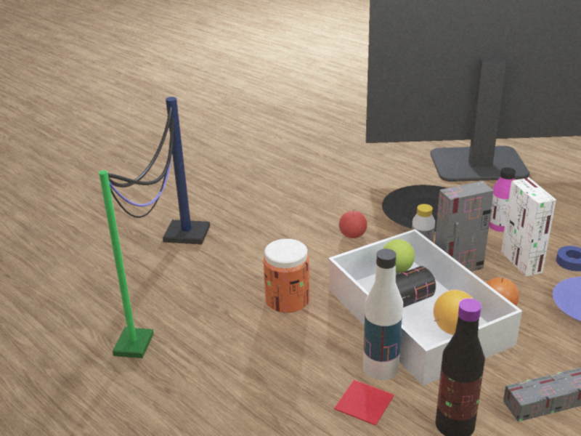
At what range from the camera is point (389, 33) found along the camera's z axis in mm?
1679

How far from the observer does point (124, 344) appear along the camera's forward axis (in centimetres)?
129.3

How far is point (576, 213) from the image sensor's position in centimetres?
165.3

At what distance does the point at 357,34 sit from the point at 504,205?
1.410 metres

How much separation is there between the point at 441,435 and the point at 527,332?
0.991 ft

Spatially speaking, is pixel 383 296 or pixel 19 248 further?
pixel 19 248

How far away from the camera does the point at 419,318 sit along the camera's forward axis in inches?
53.15

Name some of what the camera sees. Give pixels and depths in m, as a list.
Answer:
- box (465,223): 1.404 m
- bottle (383,320): 1.157 m

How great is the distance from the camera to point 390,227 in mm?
1625

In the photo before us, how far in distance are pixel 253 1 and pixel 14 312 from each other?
2174 millimetres

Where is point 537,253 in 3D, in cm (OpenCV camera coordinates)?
(47.9, 7.0, 143.4)

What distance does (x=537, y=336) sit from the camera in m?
1.304

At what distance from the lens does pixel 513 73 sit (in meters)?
1.736

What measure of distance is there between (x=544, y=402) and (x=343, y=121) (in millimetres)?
1152

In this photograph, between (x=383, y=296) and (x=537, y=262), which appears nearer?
(x=383, y=296)

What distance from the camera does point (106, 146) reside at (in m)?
2.013

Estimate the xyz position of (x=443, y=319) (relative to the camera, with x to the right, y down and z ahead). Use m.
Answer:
(0.264, 0.175, 1.276)

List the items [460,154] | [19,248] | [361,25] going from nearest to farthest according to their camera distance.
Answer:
[19,248]
[460,154]
[361,25]
